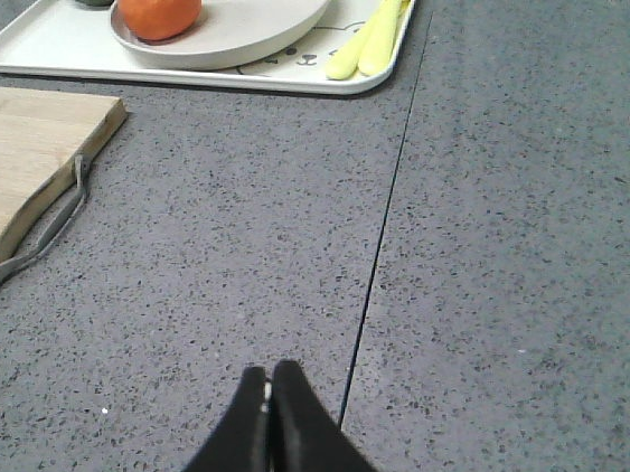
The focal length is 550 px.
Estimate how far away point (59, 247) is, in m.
0.34
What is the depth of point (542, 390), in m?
0.24
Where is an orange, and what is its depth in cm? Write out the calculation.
Pixel: (151, 19)
Edges: (124, 20), (194, 20)
Apparent span = 194 - 124 = 70 px
Actual span ≈ 5.8 cm
Distance = focal length × actual span / apparent span = 550 × 5.8 / 70 = 45.6 cm
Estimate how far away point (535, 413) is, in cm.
23.6
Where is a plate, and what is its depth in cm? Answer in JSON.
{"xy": [235, 32], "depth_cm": 49.1}
